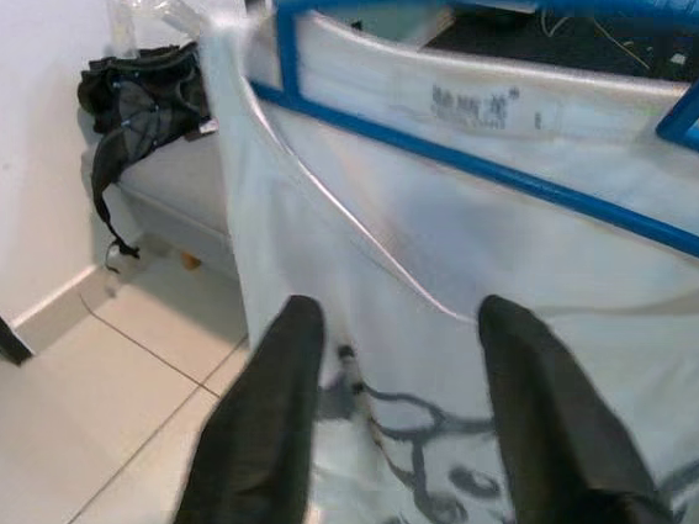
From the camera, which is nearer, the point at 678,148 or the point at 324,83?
the point at 678,148

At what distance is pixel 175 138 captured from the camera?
0.903 metres

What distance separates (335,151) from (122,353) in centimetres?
96.0

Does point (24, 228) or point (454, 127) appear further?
point (24, 228)

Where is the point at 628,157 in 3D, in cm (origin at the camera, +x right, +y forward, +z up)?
(8.4, 14.7, 3.2)

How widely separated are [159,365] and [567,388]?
102.7cm

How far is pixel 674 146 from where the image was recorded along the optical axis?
139 mm

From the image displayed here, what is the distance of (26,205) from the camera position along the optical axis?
0.895 meters

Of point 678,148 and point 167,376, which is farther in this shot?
point 167,376

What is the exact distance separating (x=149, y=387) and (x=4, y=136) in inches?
19.90

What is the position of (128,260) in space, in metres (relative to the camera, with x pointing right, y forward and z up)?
(-0.485, 1.100, 0.003)

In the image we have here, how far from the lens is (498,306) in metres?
0.099

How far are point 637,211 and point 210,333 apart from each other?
0.987 meters

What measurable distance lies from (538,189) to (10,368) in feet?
3.698

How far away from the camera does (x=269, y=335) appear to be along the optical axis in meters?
0.093

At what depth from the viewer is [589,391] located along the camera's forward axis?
7.1cm

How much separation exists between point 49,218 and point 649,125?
1.027m

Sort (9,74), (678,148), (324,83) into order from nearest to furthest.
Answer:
(678,148) → (324,83) → (9,74)

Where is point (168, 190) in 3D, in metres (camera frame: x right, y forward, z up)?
(-0.302, 0.830, 0.119)

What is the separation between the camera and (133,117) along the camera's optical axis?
0.855 m

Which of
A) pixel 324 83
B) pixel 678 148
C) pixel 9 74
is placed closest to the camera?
pixel 678 148

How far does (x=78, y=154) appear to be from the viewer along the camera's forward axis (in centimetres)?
93.3

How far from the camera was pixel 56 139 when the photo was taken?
89.3cm
